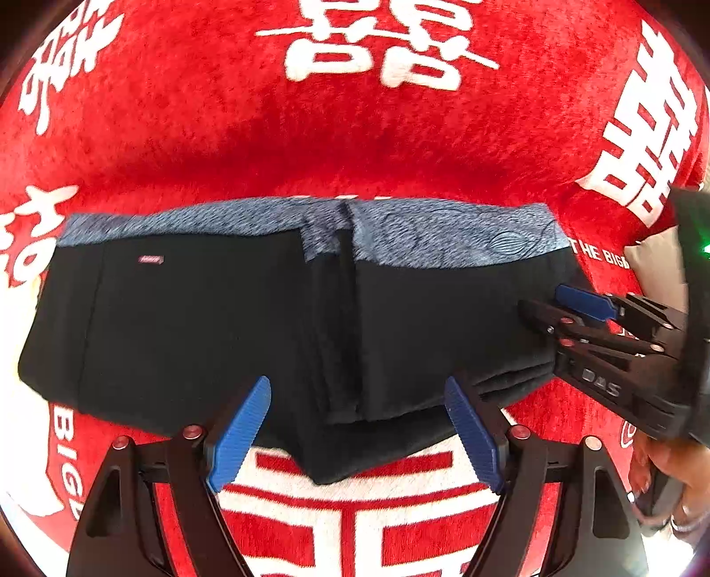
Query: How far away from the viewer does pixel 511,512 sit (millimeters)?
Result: 41 millimeters
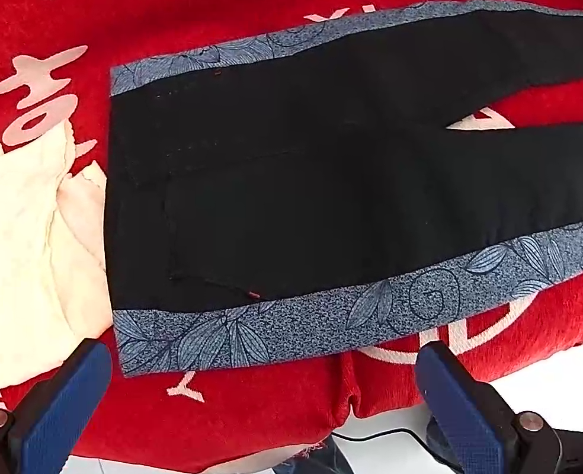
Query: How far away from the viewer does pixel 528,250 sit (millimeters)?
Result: 313 millimeters
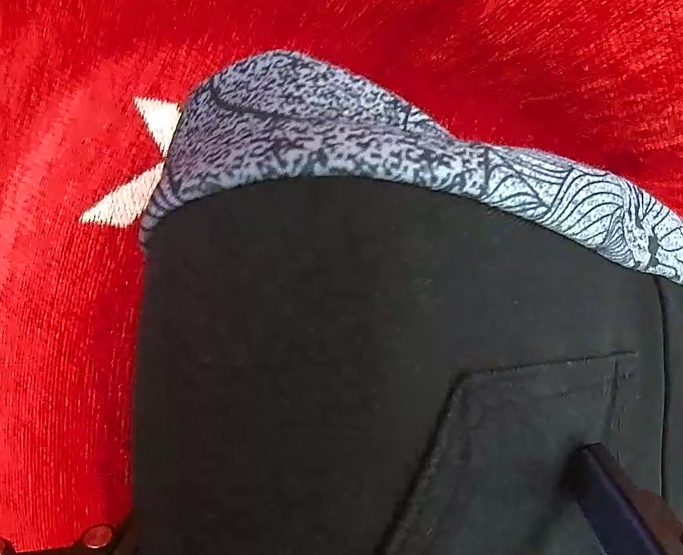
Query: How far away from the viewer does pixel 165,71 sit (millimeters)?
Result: 157 millimeters
